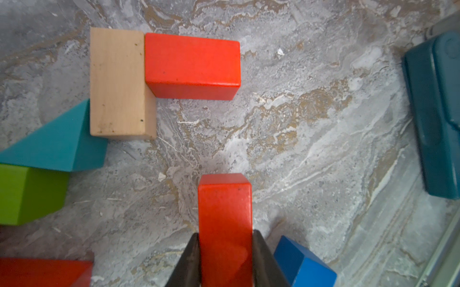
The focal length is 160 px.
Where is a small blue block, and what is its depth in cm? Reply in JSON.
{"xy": [305, 270], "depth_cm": 10.8}
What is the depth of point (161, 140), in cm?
12.2
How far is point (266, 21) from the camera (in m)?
0.141
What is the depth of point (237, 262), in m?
0.085
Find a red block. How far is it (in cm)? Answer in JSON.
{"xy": [224, 190], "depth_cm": 8.2}
